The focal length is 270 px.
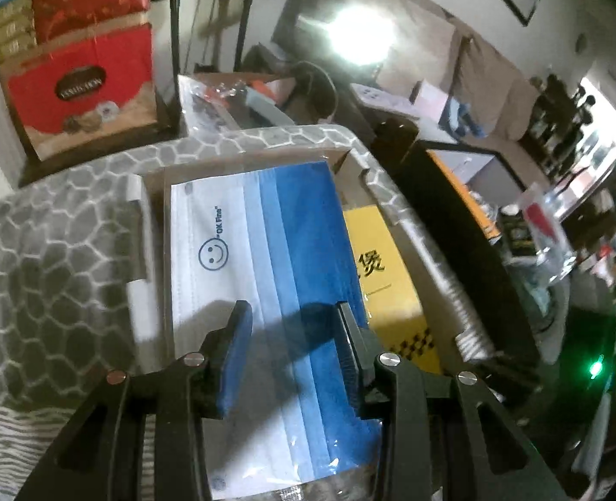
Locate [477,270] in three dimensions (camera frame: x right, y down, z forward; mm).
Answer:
(181, 22, 242)

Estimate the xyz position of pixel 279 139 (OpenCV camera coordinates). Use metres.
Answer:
(-0.031, -0.129, 0.288)

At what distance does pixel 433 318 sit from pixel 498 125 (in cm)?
174.7

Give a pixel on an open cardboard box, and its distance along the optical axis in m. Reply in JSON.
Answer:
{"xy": [251, 159], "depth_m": 0.179}

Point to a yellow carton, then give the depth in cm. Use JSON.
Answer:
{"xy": [385, 284], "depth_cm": 13.4}

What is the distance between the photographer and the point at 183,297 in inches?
4.78

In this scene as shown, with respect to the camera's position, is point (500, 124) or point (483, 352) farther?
point (500, 124)

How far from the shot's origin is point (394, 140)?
1.518ft

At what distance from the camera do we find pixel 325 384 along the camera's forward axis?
113mm

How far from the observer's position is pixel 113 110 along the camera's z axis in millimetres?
400

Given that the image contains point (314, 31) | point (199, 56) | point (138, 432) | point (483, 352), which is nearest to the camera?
point (138, 432)

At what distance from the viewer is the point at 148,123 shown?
48.6 cm

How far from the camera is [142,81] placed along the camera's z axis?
15.36 inches

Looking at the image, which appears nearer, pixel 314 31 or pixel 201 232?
pixel 201 232

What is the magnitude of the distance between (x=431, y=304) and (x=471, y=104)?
52.95 inches

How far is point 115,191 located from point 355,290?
22.3 cm

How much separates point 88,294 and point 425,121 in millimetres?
838

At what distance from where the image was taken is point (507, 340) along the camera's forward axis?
21.4 cm

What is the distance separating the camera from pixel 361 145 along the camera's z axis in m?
0.33
